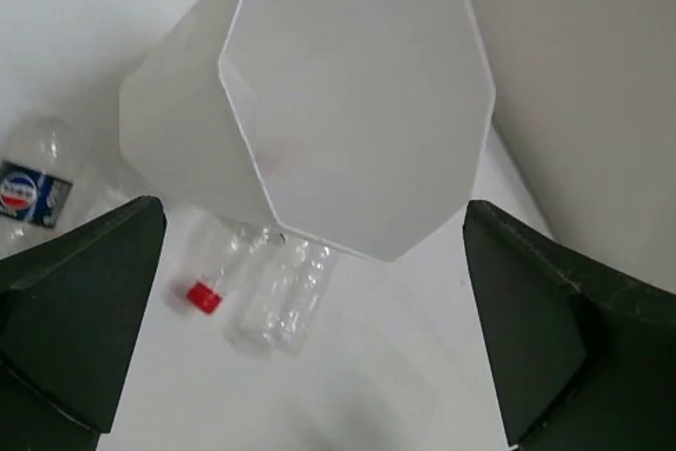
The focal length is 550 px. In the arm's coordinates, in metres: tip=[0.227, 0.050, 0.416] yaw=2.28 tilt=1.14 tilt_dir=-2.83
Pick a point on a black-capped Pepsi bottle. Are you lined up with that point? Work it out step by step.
Black-capped Pepsi bottle: pixel (43, 157)
Where the gripper would land if lowered straight down: (37, 209)
Error right in the image ~ 0.003 m
Error up in the image ~ 0.041 m
Image right, in the arm's axes = (cos(yaw), sin(yaw)) = (cos(2.28), sin(2.28)) = (-0.651, 0.759)
Image up, in the arm's axes = (-sin(yaw), cos(yaw)) = (-0.759, -0.651)
Move = error right * image right + error up * image up = 0.003 * (-0.651, 0.759) + 0.041 * (-0.759, -0.651) = (-0.033, -0.024) m
Target = tip + move = (0.227, 0.050) + (-0.033, -0.024) = (0.194, 0.026) m
Length of the move = sqrt((-0.033)**2 + (-0.024)**2) = 0.041 m
Lined up (within 0.02 m)? 0.041 >= 0.02, so no
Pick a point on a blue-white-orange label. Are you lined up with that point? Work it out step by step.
Blue-white-orange label: pixel (28, 196)
Where the gripper would land if lowered straight down: (37, 209)
Error right in the image ~ -0.006 m
Error up in the image ~ 0.010 m
Image right, in the arm's axes = (cos(yaw), sin(yaw)) = (cos(2.28), sin(2.28)) = (-0.651, 0.759)
Image up, in the arm's axes = (-sin(yaw), cos(yaw)) = (-0.759, -0.651)
Move = error right * image right + error up * image up = -0.006 * (-0.651, 0.759) + 0.010 * (-0.759, -0.651) = (-0.004, -0.011) m
Target = tip + move = (0.227, 0.050) + (-0.004, -0.011) = (0.223, 0.039) m
Length of the move = sqrt((-0.004)**2 + (-0.011)**2) = 0.012 m
Lined up (within 0.02 m)? 0.012 < 0.02, so yes
